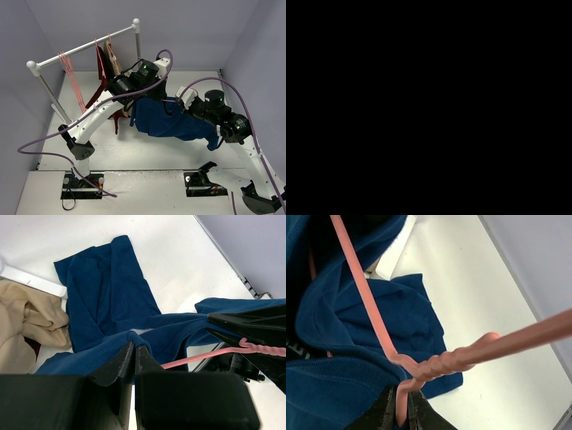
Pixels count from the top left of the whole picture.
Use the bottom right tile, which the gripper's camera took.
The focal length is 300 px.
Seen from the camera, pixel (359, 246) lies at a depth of 0.145 m.
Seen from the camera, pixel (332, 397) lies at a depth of 0.166 m.
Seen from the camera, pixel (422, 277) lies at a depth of 0.544 m.
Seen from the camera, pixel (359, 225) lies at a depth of 0.146 m.
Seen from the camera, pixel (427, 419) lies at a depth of 0.096 m.
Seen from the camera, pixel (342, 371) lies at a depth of 0.155 m.
